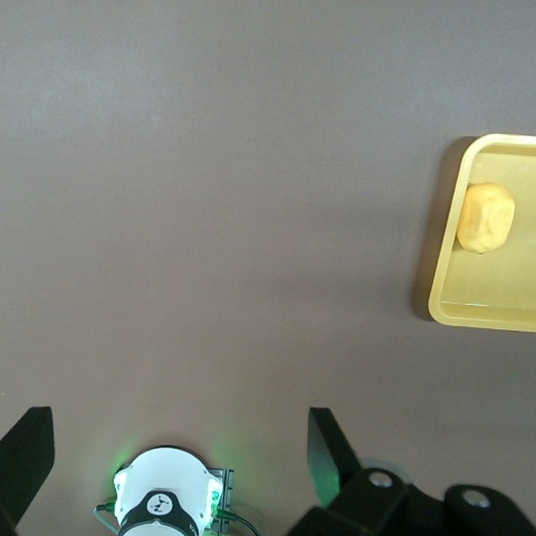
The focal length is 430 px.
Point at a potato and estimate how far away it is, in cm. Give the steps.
Location: (485, 218)
Endpoints: (478, 252), (494, 183)
Span in the image = sqrt((494 - 478)**2 + (252 - 183)**2) = 71 px
Physical span ~ 9.1 cm
Depth = focal length * physical span / span in the image = 430 * 9.1 / 71 = 55.1 cm
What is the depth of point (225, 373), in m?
0.681
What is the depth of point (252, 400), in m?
0.690
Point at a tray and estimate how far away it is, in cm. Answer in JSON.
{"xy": [518, 307], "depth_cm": 61.9}
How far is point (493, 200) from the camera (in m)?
0.542
